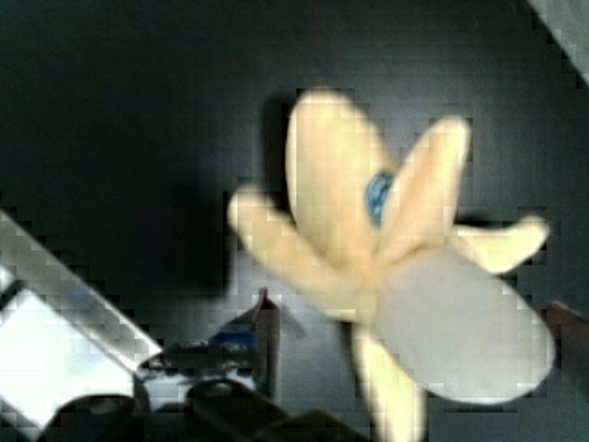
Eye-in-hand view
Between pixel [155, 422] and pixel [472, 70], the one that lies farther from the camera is pixel [472, 70].
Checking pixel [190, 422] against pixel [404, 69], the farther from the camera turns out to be pixel [404, 69].
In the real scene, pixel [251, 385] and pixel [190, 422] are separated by 13 mm, point to point.
